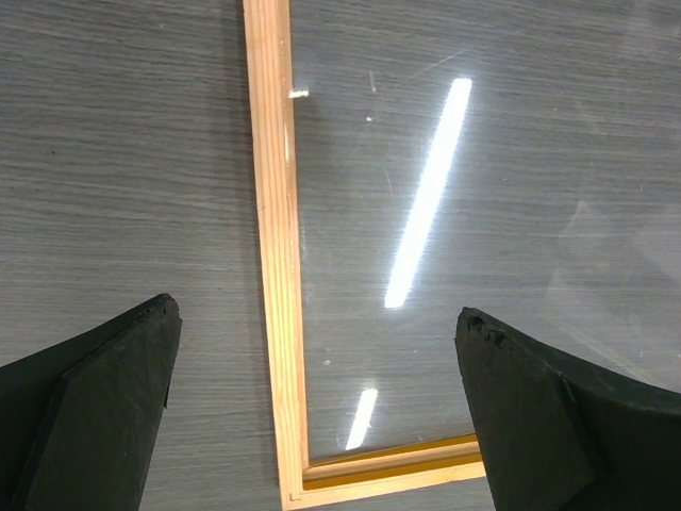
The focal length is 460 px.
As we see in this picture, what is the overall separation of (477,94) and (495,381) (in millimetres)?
174

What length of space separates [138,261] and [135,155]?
0.179 ft

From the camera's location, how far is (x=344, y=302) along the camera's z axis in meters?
0.270

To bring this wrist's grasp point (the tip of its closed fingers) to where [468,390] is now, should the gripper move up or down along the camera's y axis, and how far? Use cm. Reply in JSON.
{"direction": "down", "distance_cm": 2.1}

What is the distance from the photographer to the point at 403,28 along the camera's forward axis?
0.222 metres

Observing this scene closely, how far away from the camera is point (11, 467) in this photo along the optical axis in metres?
0.067

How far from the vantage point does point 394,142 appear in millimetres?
242

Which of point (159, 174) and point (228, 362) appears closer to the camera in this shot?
point (159, 174)

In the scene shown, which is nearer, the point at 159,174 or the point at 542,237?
the point at 159,174

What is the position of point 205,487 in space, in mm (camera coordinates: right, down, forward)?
(-89, 153, 298)

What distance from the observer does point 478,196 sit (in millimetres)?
263

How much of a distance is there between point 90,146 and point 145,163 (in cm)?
2.5

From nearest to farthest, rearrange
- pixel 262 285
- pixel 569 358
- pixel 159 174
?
1. pixel 569 358
2. pixel 159 174
3. pixel 262 285

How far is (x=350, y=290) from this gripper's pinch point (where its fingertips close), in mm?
119

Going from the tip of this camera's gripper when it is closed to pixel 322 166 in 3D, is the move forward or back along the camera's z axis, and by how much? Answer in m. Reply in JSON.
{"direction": "forward", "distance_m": 0.089}

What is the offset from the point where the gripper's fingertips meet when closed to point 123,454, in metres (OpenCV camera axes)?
(-0.044, 0.028, -0.043)

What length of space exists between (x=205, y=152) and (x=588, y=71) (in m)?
0.208

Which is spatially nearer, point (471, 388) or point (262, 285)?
point (471, 388)

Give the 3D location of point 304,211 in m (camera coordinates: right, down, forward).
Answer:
(-0.019, -0.024, 0.246)

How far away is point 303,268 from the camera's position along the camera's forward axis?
0.257m

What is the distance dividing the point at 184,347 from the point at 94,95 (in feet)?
0.455

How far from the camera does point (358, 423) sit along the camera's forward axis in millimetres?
305

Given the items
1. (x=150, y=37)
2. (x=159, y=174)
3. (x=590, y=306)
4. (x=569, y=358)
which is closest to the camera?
(x=569, y=358)

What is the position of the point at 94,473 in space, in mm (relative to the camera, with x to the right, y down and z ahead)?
(-51, 45, 92)

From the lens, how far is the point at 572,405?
3.17 inches

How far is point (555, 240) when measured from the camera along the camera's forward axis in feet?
0.932

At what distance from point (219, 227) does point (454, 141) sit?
13.3 centimetres
